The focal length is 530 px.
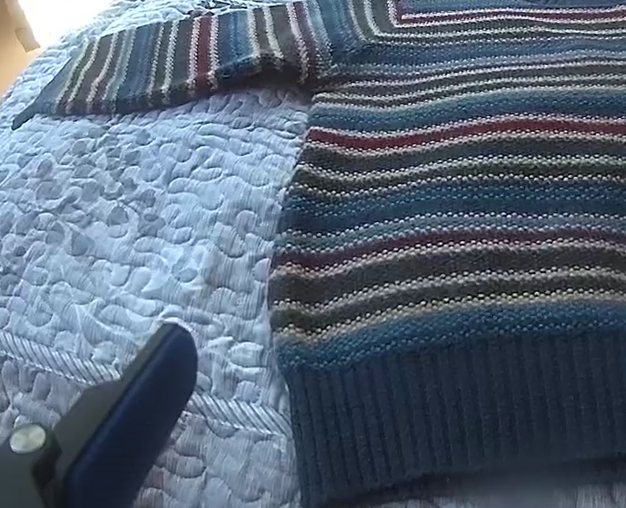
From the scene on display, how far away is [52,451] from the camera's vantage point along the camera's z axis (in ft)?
0.256

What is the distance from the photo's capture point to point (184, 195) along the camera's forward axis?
42.6 cm

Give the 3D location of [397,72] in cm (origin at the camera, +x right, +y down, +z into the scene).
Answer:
(7.8, -17.2, 48.2)

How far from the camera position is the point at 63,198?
1.425ft

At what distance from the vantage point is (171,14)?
61.0cm

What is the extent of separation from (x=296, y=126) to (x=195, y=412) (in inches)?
10.43

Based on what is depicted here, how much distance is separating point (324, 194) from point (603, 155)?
0.687 ft

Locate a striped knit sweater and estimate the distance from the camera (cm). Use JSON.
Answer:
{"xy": [596, 185], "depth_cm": 33.3}

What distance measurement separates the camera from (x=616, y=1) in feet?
1.534

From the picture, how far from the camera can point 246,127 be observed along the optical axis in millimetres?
468

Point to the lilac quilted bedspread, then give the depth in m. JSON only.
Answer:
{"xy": [84, 238], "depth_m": 0.405}

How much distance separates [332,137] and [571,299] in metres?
0.231

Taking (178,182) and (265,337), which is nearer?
(265,337)

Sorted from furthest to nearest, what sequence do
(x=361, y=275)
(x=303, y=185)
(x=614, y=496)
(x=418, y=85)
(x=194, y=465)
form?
(x=418, y=85)
(x=303, y=185)
(x=361, y=275)
(x=194, y=465)
(x=614, y=496)

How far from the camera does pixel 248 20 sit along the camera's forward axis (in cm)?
57.0

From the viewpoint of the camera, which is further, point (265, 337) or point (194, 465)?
point (265, 337)

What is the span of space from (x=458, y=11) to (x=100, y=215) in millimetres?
416

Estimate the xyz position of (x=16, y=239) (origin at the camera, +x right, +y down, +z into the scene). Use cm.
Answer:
(-25.5, -0.4, 40.5)

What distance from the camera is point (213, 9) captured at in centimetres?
61.1
